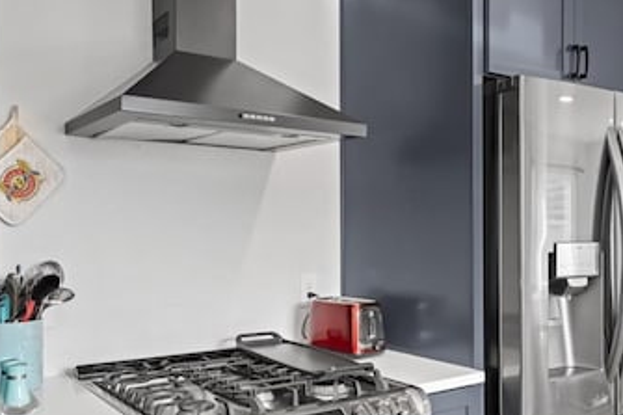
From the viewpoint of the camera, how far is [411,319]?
96.4 inches

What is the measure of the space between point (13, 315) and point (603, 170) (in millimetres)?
1982

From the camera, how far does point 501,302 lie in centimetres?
221

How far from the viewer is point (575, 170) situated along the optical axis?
2.31m

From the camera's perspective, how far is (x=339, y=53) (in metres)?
2.80

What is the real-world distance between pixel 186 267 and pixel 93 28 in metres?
0.87

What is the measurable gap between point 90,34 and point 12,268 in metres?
0.81

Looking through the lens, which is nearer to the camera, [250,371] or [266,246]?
[250,371]

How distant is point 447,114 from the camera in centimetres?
233

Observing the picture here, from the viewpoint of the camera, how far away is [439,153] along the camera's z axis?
7.75ft

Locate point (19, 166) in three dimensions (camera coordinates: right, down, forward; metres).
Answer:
(-0.90, -0.13, 1.96)

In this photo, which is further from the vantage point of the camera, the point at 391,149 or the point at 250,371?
the point at 391,149

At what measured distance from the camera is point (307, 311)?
8.68 ft

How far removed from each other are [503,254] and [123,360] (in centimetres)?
131

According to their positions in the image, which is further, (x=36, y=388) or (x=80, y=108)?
(x=80, y=108)

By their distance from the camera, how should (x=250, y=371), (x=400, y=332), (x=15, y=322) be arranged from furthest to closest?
(x=400, y=332) > (x=250, y=371) > (x=15, y=322)

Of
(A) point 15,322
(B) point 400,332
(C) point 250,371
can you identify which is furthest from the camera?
(B) point 400,332

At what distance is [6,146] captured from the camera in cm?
194

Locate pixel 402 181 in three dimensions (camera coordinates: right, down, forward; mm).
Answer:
(330, -93, 2498)

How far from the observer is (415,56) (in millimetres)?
2458

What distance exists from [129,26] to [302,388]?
133 cm

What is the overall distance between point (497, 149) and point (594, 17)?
2.75ft

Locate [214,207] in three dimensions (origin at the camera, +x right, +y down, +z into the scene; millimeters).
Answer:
(-361, 1, 2424)
